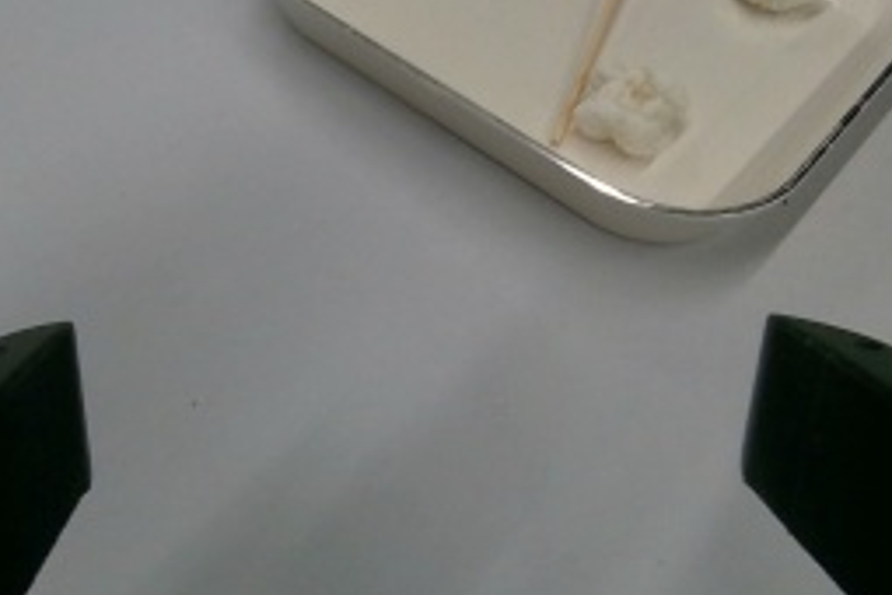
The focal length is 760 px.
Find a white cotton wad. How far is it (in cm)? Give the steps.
Location: (631, 110)
Edges: (592, 89), (675, 134)
Size in pixels = √((675 − 592)² + (134 − 89)²) = 94 px
True size ≈ 2.3 cm
Depth = focal length × true size / size in pixels = 760 × 2.3 / 94 = 18.6 cm
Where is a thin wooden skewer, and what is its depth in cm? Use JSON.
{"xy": [599, 26], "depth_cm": 20.7}
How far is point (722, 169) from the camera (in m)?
0.180
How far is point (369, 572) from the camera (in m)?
0.132
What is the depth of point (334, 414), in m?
0.149
